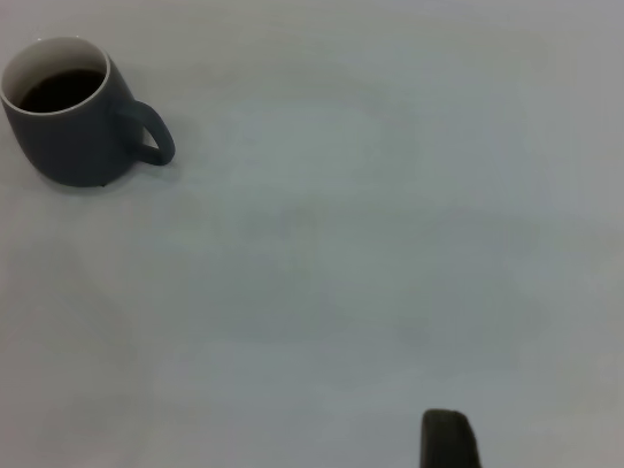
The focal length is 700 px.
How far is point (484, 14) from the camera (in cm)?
67.8
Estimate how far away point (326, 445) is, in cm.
46.9
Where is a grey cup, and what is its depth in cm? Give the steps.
Location: (72, 139)
Opposite edges: (30, 161), (125, 81)
Size in the image = √((125 - 30)² + (161 - 81)²) = 124 px
Real size ≈ 10.1 cm
Distance from the camera = focal length × real size / size in the image = 700 × 10.1 / 124 = 57.0 cm
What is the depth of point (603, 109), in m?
0.62
